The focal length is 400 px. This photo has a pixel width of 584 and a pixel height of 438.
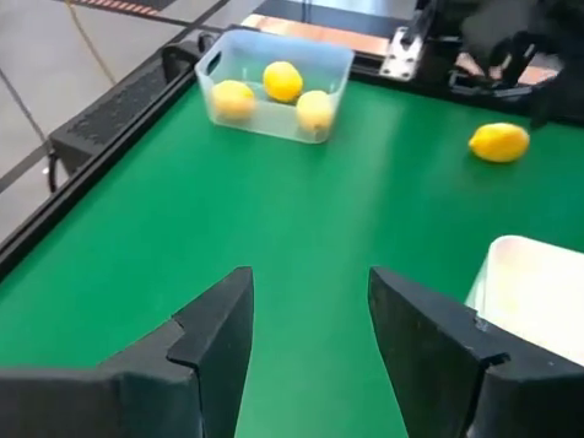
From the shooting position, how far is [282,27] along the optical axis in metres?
0.83

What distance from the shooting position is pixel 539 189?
1.698 feet

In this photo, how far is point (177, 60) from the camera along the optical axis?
2.169 ft

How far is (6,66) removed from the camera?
2.33m

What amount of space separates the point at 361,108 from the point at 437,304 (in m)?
0.58

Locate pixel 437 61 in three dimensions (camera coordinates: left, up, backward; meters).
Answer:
(-0.222, 0.240, -0.617)

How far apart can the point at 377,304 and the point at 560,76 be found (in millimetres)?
354

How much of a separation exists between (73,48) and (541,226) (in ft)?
9.46

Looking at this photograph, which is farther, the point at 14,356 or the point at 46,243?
the point at 46,243

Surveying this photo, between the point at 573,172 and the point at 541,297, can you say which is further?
the point at 573,172

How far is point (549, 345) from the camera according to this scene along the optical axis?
1.159 ft

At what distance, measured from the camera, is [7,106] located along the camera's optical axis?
2.05 meters

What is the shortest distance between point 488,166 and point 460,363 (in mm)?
542

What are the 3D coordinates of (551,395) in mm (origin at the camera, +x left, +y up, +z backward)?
(-30, -21, -47)

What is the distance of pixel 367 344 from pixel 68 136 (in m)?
0.95

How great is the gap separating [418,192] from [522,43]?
7.66 inches

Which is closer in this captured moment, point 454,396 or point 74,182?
point 454,396

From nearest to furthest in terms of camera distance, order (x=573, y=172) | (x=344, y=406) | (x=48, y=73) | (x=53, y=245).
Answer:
1. (x=344, y=406)
2. (x=53, y=245)
3. (x=573, y=172)
4. (x=48, y=73)

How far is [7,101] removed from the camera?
2074 millimetres

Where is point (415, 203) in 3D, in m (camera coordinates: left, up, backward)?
(-0.149, 0.019, -0.490)

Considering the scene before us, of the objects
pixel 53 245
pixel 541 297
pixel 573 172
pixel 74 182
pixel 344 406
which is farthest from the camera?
pixel 573 172

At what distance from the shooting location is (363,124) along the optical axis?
1.947 ft

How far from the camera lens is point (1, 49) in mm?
2460
